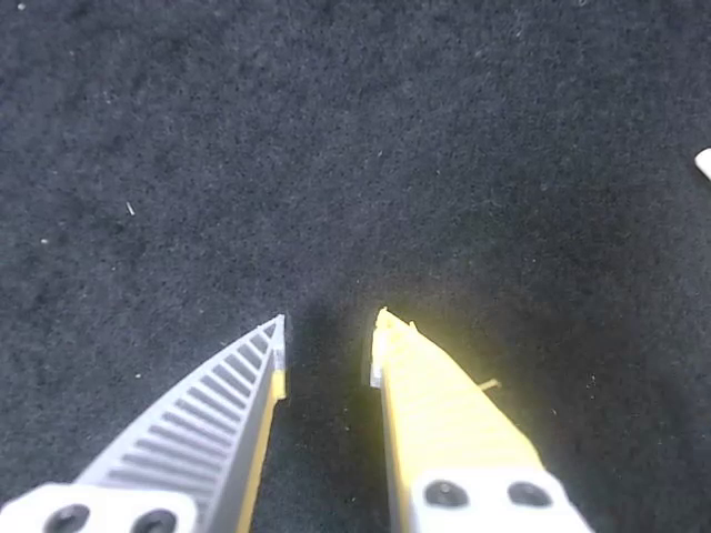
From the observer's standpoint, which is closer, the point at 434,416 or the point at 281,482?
the point at 434,416

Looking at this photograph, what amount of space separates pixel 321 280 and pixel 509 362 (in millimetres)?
57

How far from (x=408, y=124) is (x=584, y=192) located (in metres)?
0.053

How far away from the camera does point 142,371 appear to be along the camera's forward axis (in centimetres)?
12.9

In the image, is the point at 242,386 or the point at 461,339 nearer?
the point at 242,386

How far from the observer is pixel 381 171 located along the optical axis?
0.442ft

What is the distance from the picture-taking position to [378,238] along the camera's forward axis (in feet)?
0.443

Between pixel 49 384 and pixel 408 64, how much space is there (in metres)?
0.124

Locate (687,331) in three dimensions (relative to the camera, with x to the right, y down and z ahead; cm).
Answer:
(9.9, 2.1, 14.5)

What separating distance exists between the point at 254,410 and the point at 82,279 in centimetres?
6.0

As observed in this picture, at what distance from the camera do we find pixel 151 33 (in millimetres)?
127

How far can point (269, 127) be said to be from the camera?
13.1cm

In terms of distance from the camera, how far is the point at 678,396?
0.476ft

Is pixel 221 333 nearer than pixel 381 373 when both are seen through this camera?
No

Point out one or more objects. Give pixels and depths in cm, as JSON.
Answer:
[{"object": "black cloth", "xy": [356, 134], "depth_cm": 13.4}]

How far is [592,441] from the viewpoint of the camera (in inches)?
5.63

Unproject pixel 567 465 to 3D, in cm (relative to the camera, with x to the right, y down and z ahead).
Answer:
(6.3, 5.8, 14.2)

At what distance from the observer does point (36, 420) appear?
12.7cm
